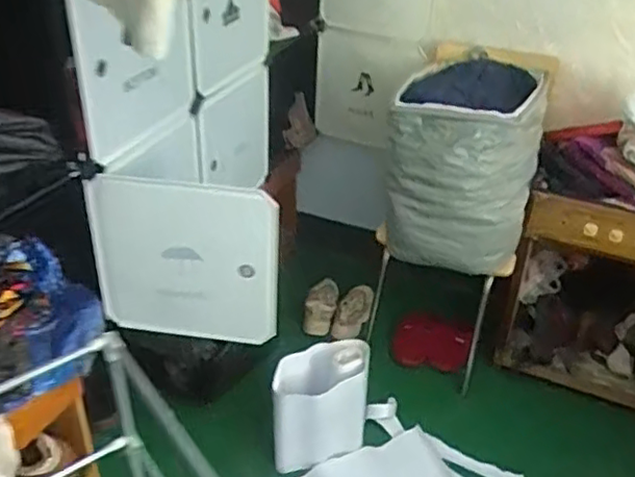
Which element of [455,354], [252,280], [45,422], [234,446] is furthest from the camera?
[455,354]

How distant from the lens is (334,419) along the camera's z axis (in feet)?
5.455

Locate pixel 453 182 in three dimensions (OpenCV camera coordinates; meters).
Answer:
(0.343, -0.141, 1.634)

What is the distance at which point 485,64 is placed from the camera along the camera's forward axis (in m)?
1.944

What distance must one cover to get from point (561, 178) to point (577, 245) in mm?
201

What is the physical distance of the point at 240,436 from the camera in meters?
1.791

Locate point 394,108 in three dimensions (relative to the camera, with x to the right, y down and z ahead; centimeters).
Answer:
(19.2, -32.6, 162.5)

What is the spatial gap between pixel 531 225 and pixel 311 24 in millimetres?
889

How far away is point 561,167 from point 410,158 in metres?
0.458

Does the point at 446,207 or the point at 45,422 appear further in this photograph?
the point at 446,207

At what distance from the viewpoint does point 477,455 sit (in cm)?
175.6

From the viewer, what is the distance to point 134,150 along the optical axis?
1.276m

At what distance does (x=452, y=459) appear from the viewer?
1.708 m

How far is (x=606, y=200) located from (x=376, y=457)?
2.952 ft

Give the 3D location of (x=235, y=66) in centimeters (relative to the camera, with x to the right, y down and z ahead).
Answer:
(-20.4, -42.9, 161.1)

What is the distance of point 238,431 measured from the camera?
1.799 m

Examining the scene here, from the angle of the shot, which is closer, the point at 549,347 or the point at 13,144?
the point at 13,144

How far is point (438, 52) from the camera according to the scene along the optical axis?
6.259 feet

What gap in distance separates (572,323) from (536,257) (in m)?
0.410

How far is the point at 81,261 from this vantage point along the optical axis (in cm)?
132.9

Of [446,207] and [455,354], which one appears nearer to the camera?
[446,207]

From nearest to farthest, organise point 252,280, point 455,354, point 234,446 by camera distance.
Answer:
point 252,280, point 234,446, point 455,354

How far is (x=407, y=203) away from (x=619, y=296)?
2.935 ft
